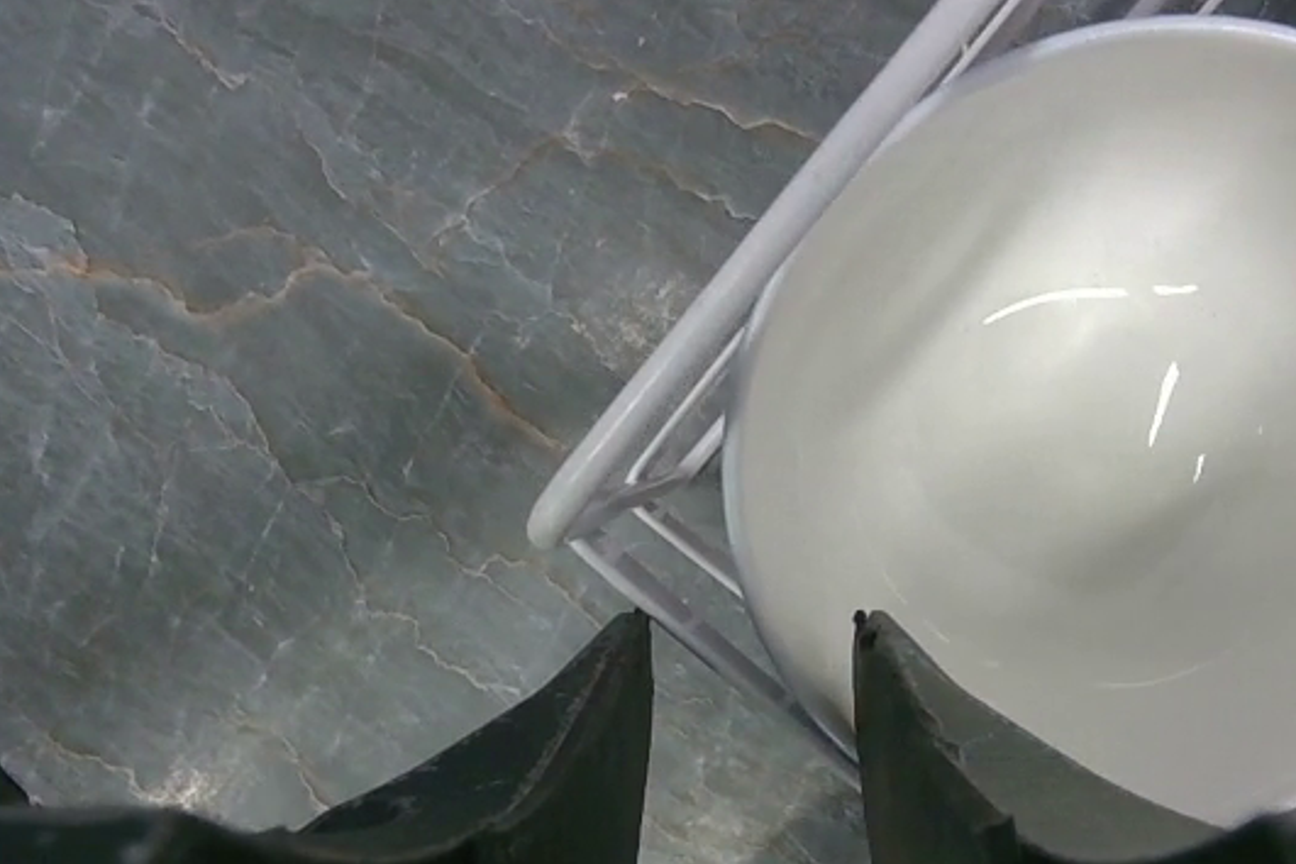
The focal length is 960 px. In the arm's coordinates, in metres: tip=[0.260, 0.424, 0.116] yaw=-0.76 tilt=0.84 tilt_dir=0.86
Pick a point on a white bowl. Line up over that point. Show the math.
White bowl: pixel (1141, 386)
Spot straight below the gripper: (752, 642)
Gap right in the picture ≈ 0.066 m
Gap up in the picture ≈ 0.042 m
Picture right, in the arm's axes = (cos(yaw), sin(yaw)) = (cos(-0.76), sin(-0.76)) = (0.725, -0.689)
Picture up, in the arm's axes = (-sin(yaw), cos(yaw)) = (0.689, 0.725)
Move = gap right × picture right + gap up × picture up = 0.066 × (0.725, -0.689) + 0.042 × (0.689, 0.725) = (0.077, -0.015) m
New position = tip + move = (0.260, 0.424) + (0.077, -0.015) = (0.337, 0.409) m
Length of the move = √(0.077² + (-0.015)²) = 0.078 m
Lined up already (within 0.02 m)? 0.078 ≥ 0.02, so no
